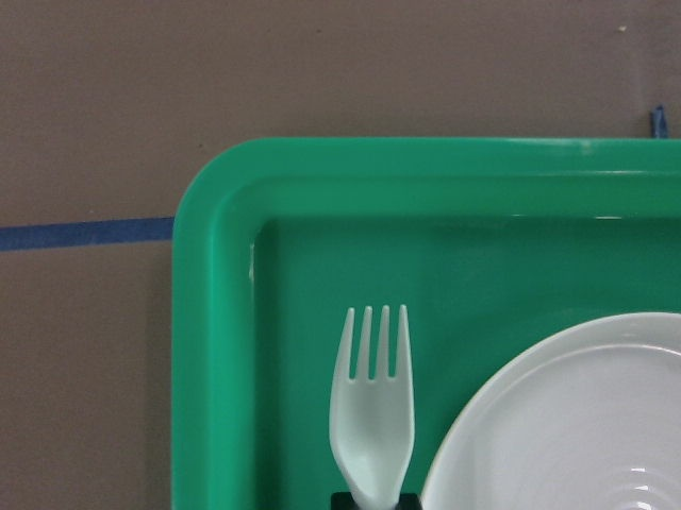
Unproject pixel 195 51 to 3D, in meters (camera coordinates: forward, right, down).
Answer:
(0.212, -0.062, -0.089)

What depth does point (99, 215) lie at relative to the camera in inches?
8.11

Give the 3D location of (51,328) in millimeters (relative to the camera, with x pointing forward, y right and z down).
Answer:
(202, -119, 30)

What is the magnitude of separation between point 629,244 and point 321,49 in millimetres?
156

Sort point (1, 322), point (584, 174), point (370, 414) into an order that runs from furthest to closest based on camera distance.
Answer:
point (1, 322)
point (584, 174)
point (370, 414)

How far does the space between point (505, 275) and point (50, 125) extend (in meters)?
0.20

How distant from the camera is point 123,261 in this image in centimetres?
20.5

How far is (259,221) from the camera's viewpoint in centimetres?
19.6

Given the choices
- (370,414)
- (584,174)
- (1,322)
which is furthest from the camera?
(1,322)

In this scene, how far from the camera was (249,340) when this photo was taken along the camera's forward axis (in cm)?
19.6

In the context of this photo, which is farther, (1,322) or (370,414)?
(1,322)

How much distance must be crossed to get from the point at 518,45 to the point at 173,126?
0.15 metres

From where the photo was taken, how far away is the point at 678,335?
0.629 feet

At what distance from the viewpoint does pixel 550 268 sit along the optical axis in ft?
0.68

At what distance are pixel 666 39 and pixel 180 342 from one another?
24.3cm

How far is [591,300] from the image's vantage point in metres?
0.21

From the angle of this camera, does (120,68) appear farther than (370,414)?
Yes

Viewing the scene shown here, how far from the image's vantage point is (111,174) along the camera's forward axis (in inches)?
8.16

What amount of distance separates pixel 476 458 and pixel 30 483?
7.02 inches

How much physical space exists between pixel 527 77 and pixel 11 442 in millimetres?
266

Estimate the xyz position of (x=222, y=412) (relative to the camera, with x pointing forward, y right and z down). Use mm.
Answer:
(176, -42, 55)

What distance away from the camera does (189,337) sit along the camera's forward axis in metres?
0.17

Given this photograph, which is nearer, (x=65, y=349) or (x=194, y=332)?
(x=194, y=332)
